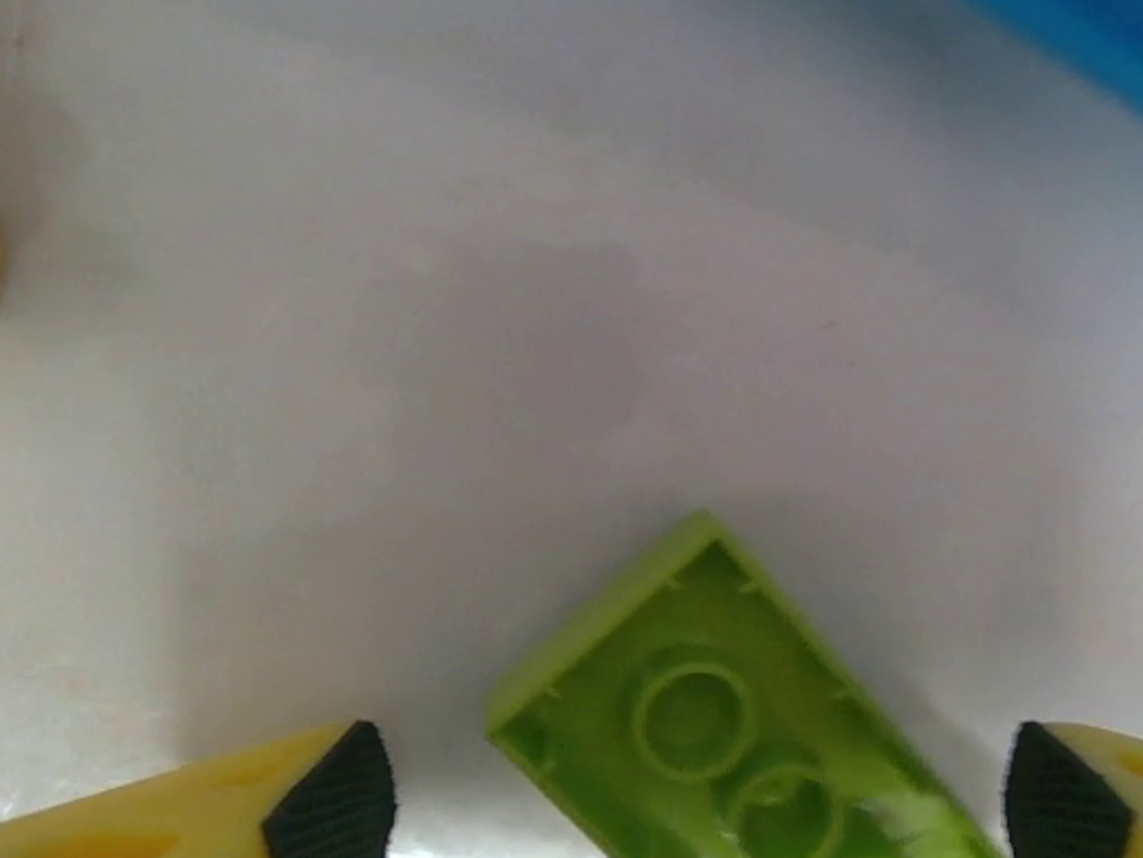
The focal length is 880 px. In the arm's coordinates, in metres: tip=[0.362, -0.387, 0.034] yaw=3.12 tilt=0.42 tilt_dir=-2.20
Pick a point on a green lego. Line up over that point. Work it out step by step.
Green lego: pixel (691, 725)
Going straight down, the gripper lands at: (694, 765)
Gap right in the image ≈ 0.000 m
Gap up in the image ≈ 0.004 m
Image right, in the arm's axes = (cos(yaw), sin(yaw)) = (cos(3.12), sin(3.12)) = (-1.000, 0.022)
Image up, in the arm's axes = (-sin(yaw), cos(yaw)) = (-0.022, -1.000)
Move = gap right · image right + gap up · image up = 0.000 · (-1.000, 0.022) + 0.004 · (-0.022, -1.000) = (0.000, -0.004) m
New position = tip + move = (0.362, -0.387) + (0.000, -0.004) = (0.362, -0.391) m
Distance to move = √(0.000² + (-0.004)²) = 0.004 m
Already lined up (within 0.02 m)? 0.004 < 0.02, so yes
